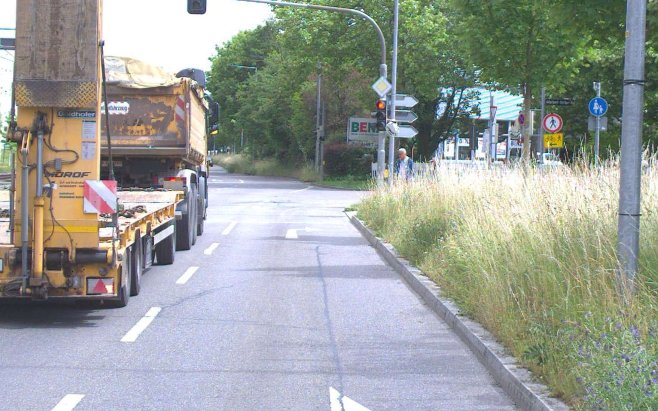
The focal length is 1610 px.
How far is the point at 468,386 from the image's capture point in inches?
429

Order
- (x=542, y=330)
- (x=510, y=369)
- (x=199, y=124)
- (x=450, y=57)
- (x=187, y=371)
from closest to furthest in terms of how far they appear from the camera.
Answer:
(x=542, y=330) < (x=510, y=369) < (x=187, y=371) < (x=199, y=124) < (x=450, y=57)

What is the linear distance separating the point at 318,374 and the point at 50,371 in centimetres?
194

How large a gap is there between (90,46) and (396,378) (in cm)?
442

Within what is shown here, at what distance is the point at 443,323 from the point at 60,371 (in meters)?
4.39

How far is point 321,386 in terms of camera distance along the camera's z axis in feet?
35.8

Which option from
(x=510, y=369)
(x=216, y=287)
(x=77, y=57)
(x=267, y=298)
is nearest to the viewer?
(x=510, y=369)

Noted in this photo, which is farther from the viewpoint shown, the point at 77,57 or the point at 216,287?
the point at 216,287

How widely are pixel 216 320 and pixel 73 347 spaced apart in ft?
7.48

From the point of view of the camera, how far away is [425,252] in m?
21.4

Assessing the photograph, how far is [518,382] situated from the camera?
10.4 metres

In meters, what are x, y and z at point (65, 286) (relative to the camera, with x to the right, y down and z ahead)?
(-2.29, 0.70, 14.01)

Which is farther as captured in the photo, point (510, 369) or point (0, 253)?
point (0, 253)

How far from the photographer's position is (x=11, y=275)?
14111 millimetres

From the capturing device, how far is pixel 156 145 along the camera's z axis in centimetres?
2493

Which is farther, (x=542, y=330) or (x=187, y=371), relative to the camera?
(x=187, y=371)

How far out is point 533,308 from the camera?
11.3 metres

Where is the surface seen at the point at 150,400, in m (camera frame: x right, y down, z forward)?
(-1.13, 1.23, 10.24)

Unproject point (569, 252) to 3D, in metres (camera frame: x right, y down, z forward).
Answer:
(2.04, 0.40, 13.69)

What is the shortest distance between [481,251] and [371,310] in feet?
4.15

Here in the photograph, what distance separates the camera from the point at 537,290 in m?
12.5

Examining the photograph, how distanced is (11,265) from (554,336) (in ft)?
19.6

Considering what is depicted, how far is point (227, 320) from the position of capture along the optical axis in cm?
1524
